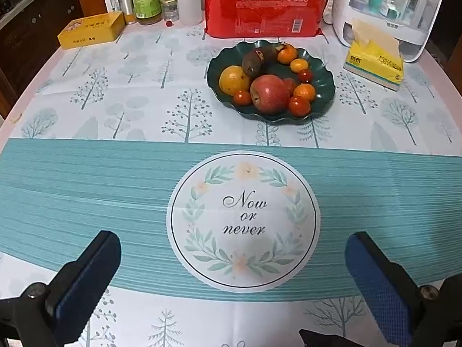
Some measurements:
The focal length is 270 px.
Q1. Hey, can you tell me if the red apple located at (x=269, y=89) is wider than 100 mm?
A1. no

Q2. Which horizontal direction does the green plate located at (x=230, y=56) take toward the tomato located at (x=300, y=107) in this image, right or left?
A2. right

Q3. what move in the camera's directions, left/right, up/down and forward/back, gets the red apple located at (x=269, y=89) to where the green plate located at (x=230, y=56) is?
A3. left by 59 mm; up by 104 mm; forward by 123 mm

